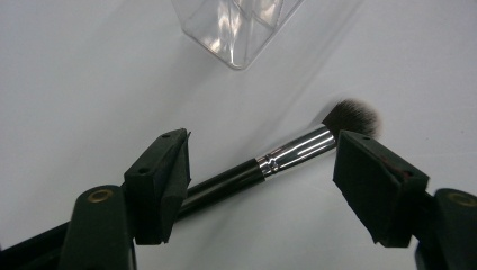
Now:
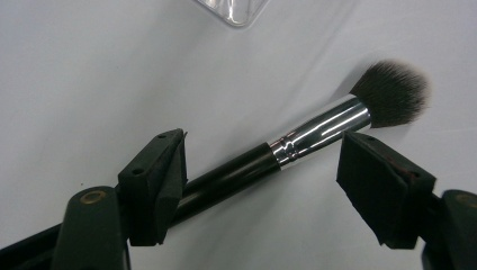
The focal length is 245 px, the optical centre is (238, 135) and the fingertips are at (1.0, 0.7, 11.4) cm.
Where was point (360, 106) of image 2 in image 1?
[328, 133]
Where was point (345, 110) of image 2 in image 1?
[317, 136]
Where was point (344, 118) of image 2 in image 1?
[315, 142]
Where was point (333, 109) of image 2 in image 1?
[307, 135]
